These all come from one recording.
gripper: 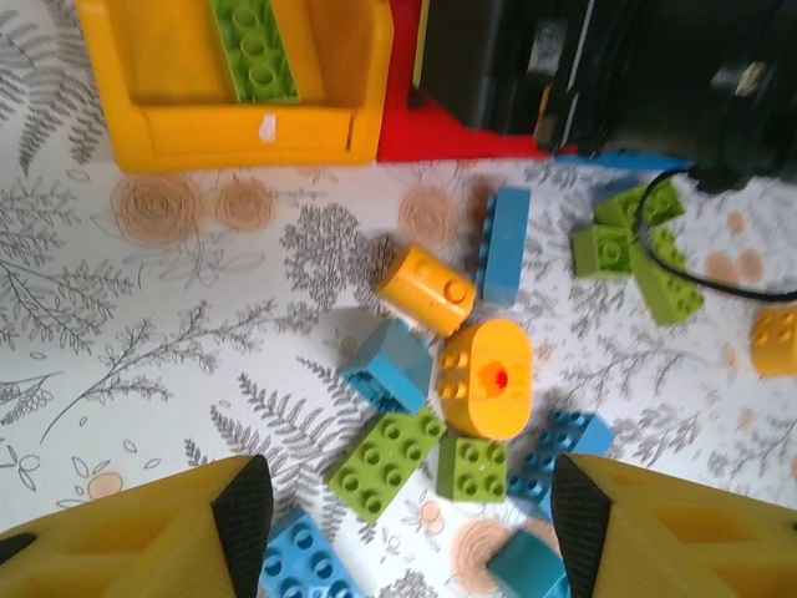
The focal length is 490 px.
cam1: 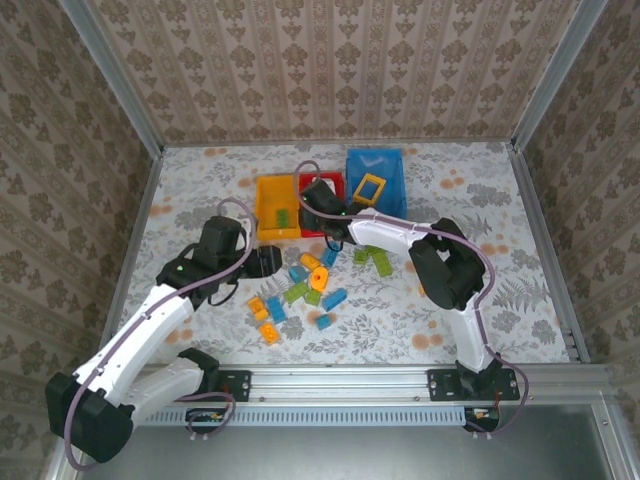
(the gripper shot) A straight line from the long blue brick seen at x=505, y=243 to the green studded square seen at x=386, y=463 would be 0.135 m long.
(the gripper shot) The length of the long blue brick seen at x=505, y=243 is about 0.070 m.
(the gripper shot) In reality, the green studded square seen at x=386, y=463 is 0.031 m wide.
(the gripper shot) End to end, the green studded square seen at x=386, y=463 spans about 0.058 m.
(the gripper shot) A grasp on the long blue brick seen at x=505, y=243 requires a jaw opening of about 0.024 m.
